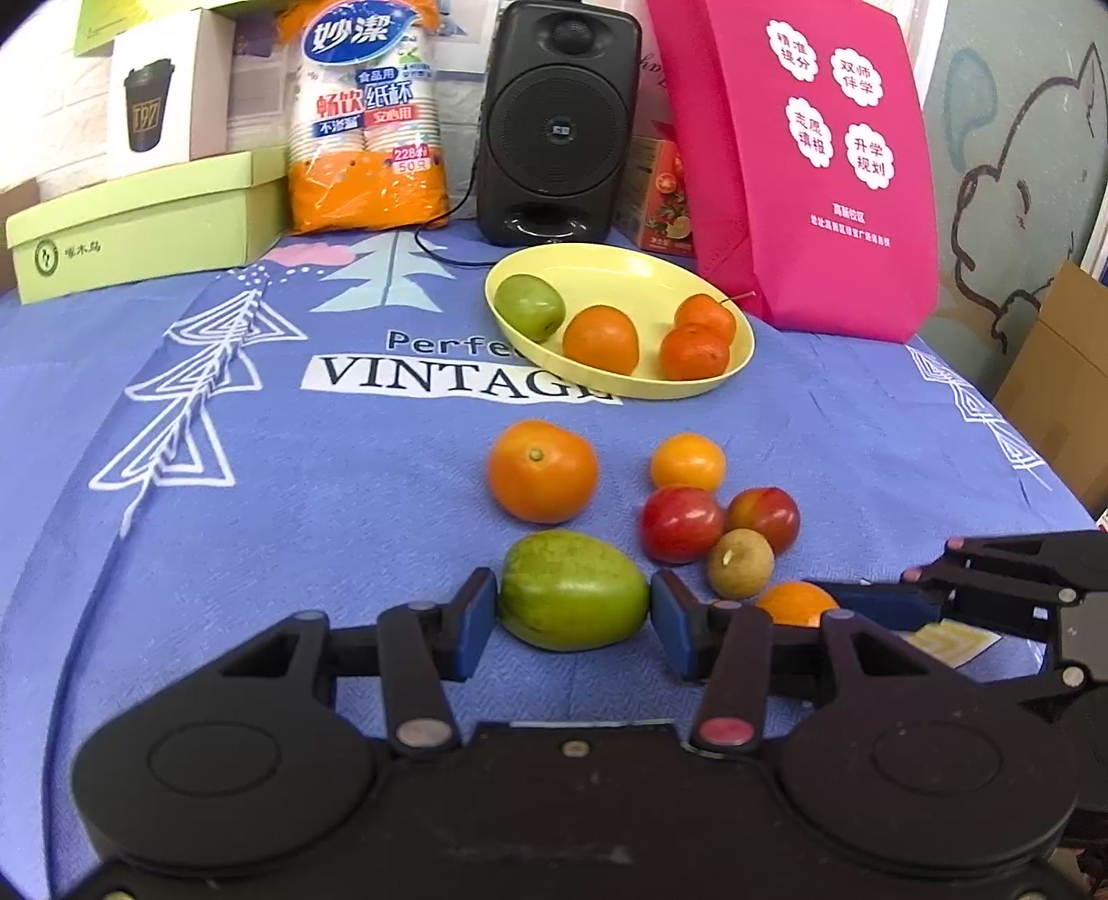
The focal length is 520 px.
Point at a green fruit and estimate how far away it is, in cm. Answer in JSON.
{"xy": [571, 592], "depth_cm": 13.6}
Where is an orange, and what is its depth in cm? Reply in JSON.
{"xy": [544, 470], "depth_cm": 18.5}
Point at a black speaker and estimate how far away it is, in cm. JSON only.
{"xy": [563, 61], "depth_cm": 32.8}
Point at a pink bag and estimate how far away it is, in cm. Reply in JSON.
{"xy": [798, 123], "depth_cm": 35.8}
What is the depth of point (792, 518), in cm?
19.5
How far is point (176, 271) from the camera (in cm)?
30.6
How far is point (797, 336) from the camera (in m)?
0.40
